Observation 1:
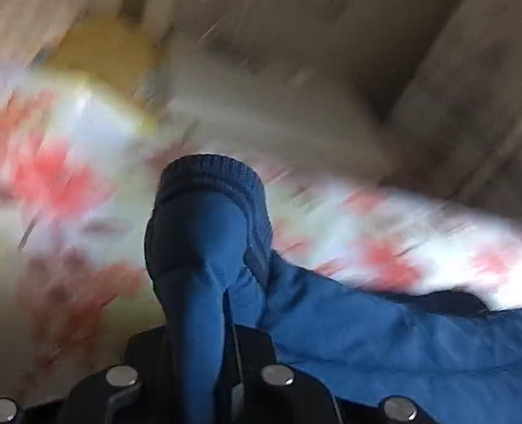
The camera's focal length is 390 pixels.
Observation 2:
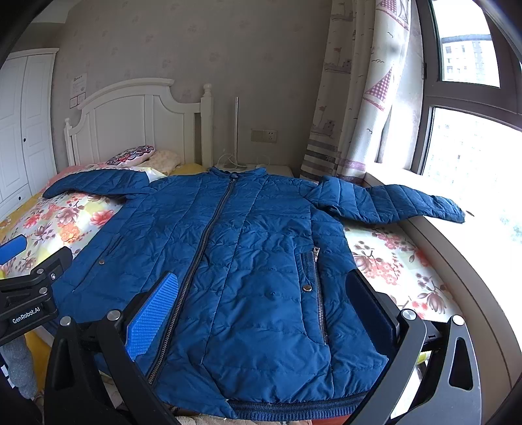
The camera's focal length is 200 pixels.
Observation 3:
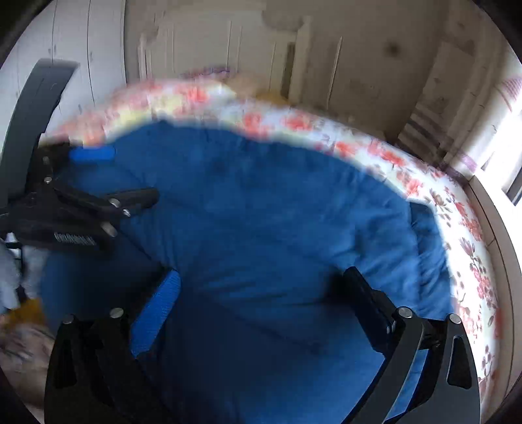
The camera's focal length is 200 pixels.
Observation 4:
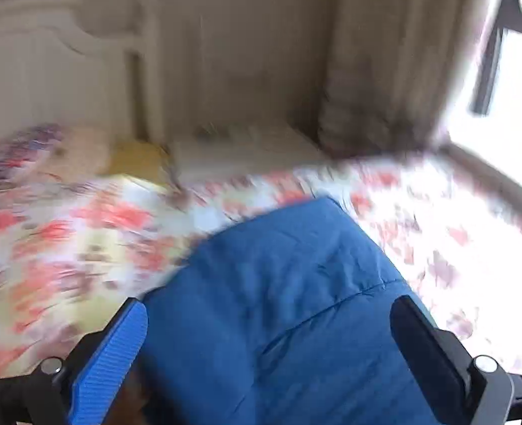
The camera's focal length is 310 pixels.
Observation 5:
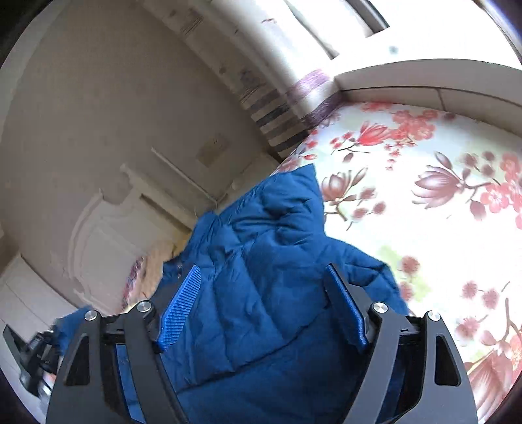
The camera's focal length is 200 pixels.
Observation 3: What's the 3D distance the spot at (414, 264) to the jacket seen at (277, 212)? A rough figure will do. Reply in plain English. I'd say 0.12 metres.
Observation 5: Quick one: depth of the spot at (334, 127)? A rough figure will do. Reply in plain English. About 0.30 metres.
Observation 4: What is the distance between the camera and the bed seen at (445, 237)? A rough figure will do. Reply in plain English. Estimated at 0.46 metres.
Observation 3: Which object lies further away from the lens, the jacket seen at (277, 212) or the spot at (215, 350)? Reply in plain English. That's the jacket seen at (277, 212).
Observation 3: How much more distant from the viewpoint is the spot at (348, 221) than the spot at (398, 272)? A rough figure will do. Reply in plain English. 0.03 metres farther.
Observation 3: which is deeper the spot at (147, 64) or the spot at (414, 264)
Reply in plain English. The spot at (147, 64) lies farther out.
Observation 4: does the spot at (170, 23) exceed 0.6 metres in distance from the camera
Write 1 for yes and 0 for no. 1
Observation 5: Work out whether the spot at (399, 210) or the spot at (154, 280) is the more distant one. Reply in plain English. The spot at (154, 280) is deeper.
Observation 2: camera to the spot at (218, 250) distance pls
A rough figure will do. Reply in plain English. It's about 0.31 metres away.
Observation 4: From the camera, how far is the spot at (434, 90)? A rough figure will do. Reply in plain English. The camera is 0.65 metres from the spot at (434, 90).
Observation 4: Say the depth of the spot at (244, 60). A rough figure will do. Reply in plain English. About 1.11 metres from the camera.
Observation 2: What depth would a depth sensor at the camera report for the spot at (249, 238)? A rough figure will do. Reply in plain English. Estimated at 0.35 metres.
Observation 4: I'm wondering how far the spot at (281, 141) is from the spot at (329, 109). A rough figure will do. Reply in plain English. Approximately 0.21 metres.
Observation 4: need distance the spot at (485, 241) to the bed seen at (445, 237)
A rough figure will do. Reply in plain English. Best guess: 0.09 metres.
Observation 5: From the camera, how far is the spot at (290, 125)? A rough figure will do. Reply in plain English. Looks like 0.65 metres.
